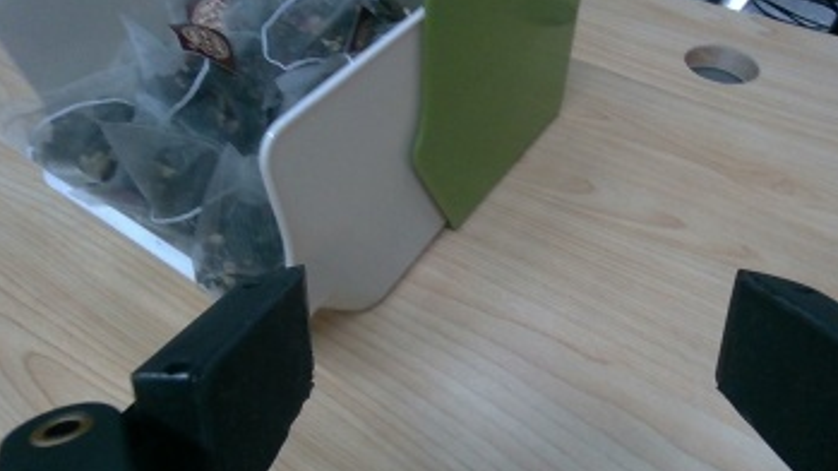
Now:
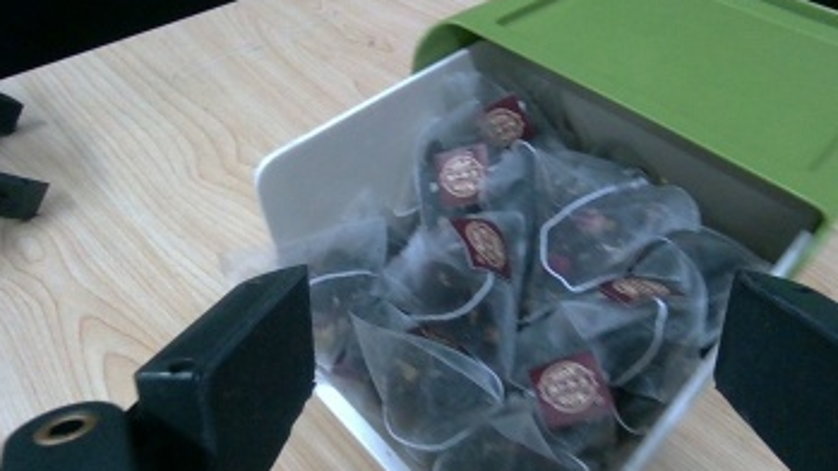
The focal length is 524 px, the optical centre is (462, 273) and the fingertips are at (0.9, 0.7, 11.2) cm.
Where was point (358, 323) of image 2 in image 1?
[105, 127]
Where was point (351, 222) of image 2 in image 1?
[112, 68]
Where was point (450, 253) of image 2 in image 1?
[180, 56]
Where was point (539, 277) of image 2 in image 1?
[265, 70]
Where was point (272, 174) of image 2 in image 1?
[3, 7]
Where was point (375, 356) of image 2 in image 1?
[128, 156]
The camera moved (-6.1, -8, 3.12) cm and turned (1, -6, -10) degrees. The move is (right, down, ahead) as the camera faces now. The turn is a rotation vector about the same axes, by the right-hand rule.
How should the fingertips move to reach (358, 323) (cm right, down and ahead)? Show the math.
Same point in image 1: (105, 127)
Lens distortion: small
With the camera's turn undone = (105, 127) rotated by (-1, 6, 10) degrees = (209, 94)
Disparity in y = 94 - 323 = -229 px
Pixels from centre = 94 - 273 = -179 px
Depth = (focal length * move down - pixels from centre * move ahead) / disparity = (524 * (-8) - (-179) * 3.12) / (-229) = (-4192 - (-558.48)) / (-229) = -3633.52 / (-229) = 15.9 cm
Right of the camera = (x - centre x) * depth / focal length = (358 - 462) * 15.9 / 524 = -3.2 cm
Down from the camera = (y - centre y) * depth / focal length = (323 - 273) * 15.9 / 524 = 1.5 cm
Offset = (right, down, depth) - fingertips = (-3.2, 1.5, 15.9) - (0.9, 0.7, 11.2) = (-4.1, 0.8, 4.7) cm
Between the fingers? no
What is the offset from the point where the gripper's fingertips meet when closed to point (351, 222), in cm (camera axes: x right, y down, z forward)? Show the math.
Same point in image 1: (112, 68)
Lens distortion: small
With the camera's turn undone = (112, 68) rotated by (-1, 6, 10) degrees = (225, 40)
Disparity in y = 40 - 222 = -182 px
Pixels from centre = 40 - 273 = -233 px
Depth = (focal length * move down - pixels from centre * move ahead) / disparity = (524 * (-8) - (-233) * 3.12) / (-182) = (-4192 - (-726.96)) / (-182) = -3465.04 / (-182) = 19.0 cm
Right of the camera = (x - centre x) * depth / focal length = (351 - 462) * 19.0 / 524 = -4.0 cm
Down from the camera = (y - centre y) * depth / focal length = (222 - 273) * 19.0 / 524 = -1.8 cm
Offset = (right, down, depth) - fingertips = (-4.0, -1.8, 19.0) - (0.9, 0.7, 11.2) = (-4.9, -2.5, 7.8) cm
Between the fingers? no
